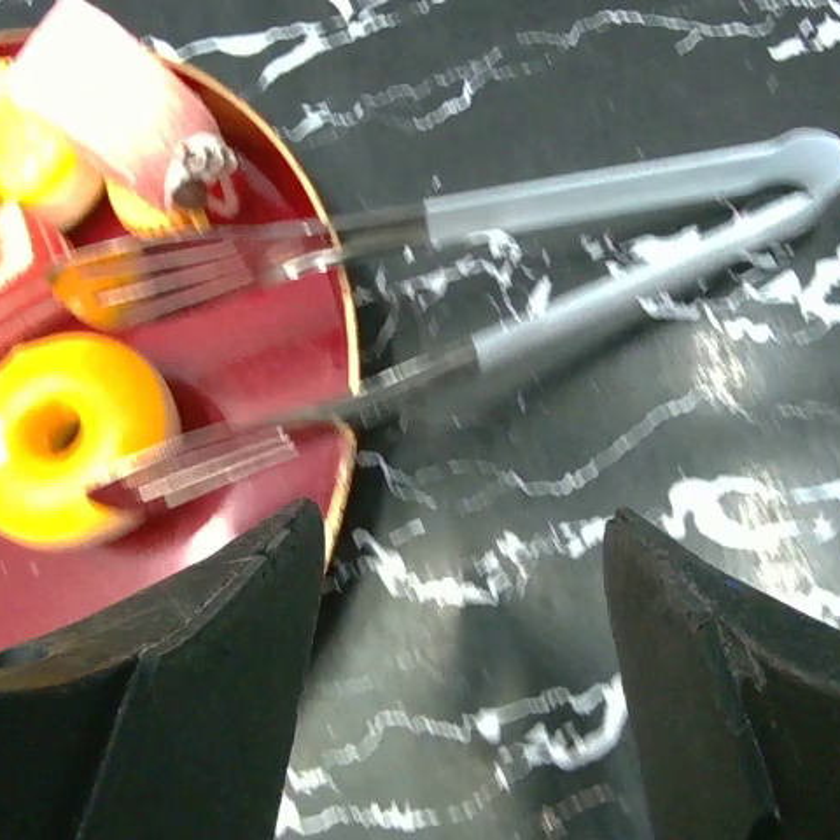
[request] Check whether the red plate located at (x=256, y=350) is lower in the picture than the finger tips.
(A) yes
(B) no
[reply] B
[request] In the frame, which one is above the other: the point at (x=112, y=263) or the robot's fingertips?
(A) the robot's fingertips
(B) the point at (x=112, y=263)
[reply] B
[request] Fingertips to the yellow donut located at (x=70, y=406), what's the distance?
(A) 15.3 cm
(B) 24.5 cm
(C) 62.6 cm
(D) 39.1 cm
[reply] A
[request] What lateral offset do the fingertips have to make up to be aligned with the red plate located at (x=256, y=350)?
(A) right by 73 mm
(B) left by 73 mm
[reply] B
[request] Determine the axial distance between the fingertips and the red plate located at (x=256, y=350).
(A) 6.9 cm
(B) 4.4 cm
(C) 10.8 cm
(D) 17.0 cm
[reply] C
